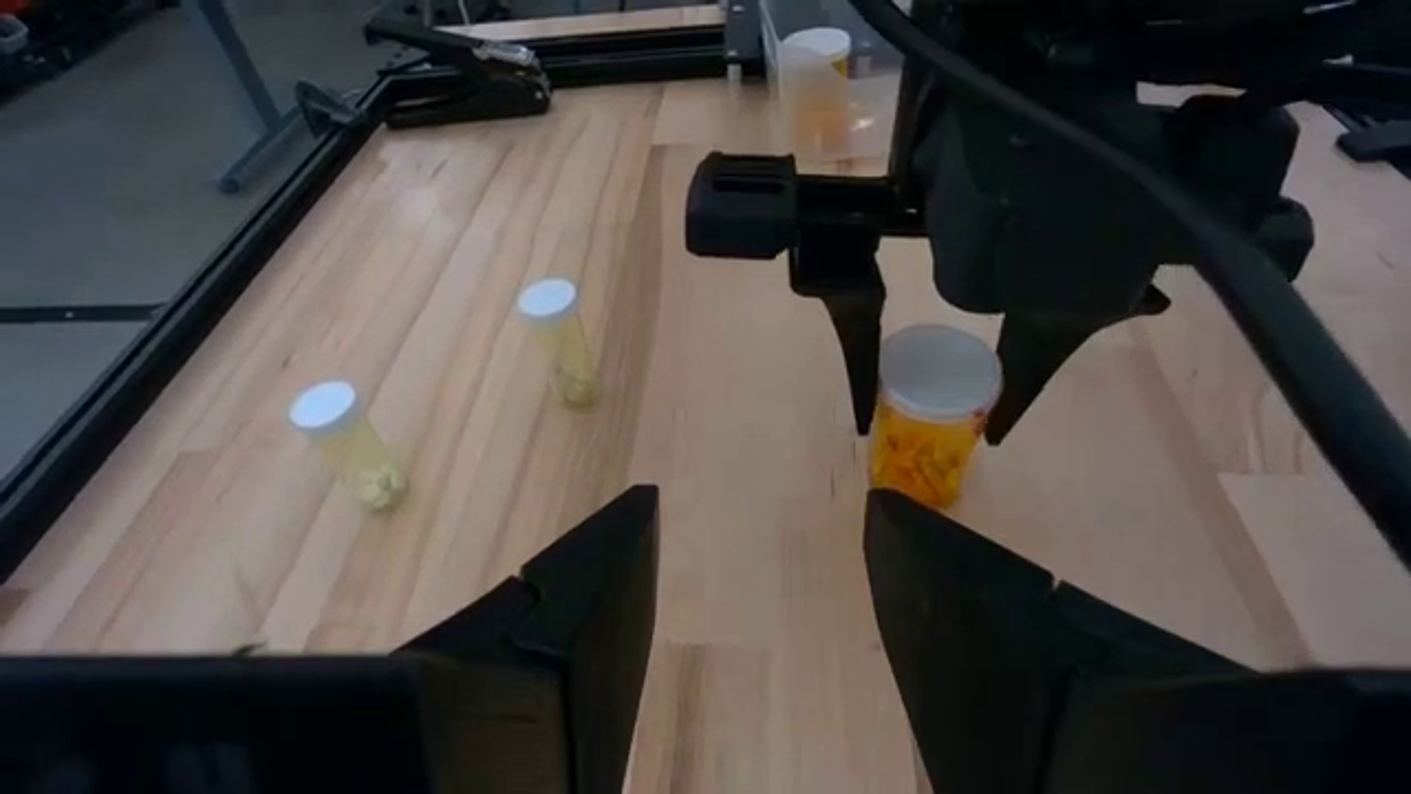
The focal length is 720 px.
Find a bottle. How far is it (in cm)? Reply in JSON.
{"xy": [325, 411], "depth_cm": 28.2}
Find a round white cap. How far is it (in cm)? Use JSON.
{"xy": [552, 296], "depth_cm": 32.0}
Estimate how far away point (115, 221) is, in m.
2.337
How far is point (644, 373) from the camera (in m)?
0.370
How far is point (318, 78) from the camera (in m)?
2.922
